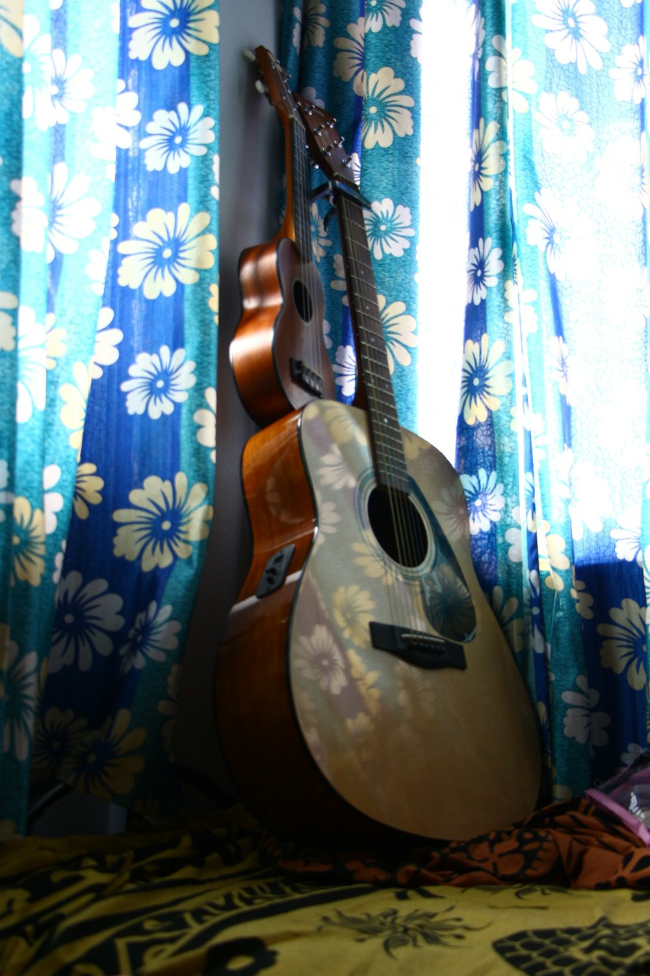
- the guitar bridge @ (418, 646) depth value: 1.55m
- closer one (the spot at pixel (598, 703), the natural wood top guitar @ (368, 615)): the natural wood top guitar @ (368, 615)
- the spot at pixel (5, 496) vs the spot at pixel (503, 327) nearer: the spot at pixel (5, 496)
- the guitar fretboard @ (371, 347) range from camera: 1.82m
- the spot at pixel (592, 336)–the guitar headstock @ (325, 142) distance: 0.53m
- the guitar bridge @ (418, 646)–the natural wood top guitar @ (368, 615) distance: 0.08m
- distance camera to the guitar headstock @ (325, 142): 1.98m
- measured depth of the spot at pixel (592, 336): 1.91m
